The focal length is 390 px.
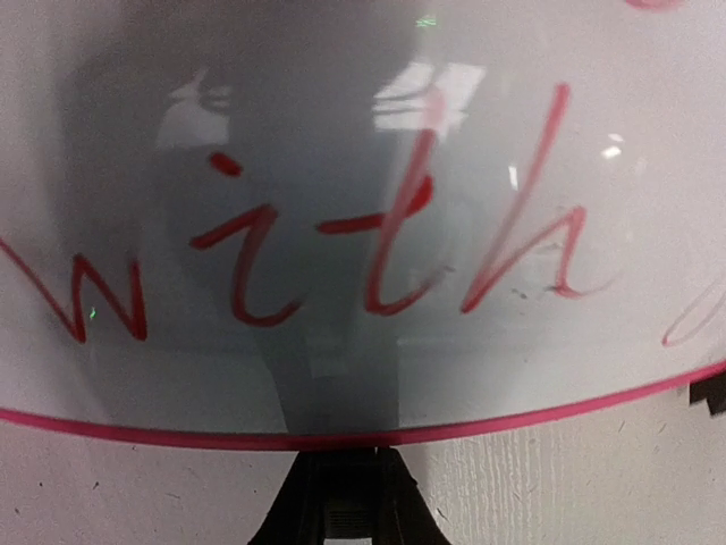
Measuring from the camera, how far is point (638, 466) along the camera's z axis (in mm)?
116

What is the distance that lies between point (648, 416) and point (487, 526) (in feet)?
0.270

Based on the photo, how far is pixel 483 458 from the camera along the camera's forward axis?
0.359ft

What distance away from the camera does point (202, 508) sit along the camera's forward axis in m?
0.096

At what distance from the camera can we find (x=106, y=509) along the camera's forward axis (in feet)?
0.299

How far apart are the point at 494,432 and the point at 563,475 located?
0.123 feet

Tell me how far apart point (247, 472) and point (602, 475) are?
5.13 inches

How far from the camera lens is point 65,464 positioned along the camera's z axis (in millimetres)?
92

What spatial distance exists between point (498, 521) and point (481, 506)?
11mm

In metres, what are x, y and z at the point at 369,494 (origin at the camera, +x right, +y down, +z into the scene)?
(0.003, 0.049, 0.073)

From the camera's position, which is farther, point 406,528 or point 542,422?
point 542,422

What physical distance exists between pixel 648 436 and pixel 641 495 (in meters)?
0.028

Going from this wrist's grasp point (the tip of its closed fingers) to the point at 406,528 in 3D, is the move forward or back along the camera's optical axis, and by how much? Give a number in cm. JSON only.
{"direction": "back", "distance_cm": 3.6}

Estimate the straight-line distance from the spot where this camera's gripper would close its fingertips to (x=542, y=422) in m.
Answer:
0.067

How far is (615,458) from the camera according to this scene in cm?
11.5

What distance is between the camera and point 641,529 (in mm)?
111

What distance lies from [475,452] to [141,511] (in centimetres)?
11.0

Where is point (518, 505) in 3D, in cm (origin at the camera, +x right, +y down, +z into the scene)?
(5.7, 8.3, 10.8)

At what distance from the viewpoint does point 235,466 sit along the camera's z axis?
100mm

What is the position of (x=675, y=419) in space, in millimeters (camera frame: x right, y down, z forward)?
(144, 69, 121)

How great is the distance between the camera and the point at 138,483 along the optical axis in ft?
0.311
